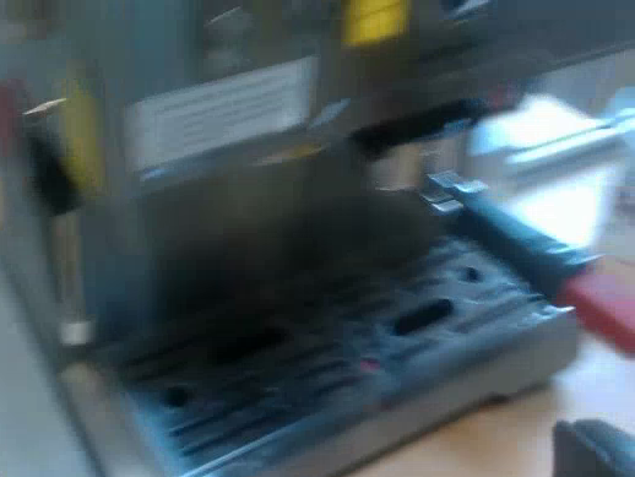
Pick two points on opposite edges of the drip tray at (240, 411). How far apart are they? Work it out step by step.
Actual size ≈ 12.5 cm
Edge pixels: (279, 288), (369, 457)
Size in the image = √((369 - 279)² + (457 - 288)²) = 191 px
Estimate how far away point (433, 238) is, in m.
0.54
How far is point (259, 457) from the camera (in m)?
0.40
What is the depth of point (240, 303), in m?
0.48
